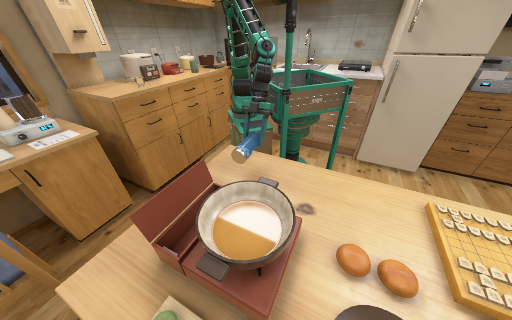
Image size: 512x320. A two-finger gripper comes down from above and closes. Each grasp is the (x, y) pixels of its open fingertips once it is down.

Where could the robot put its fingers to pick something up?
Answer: [[378, 283], [420, 291]]

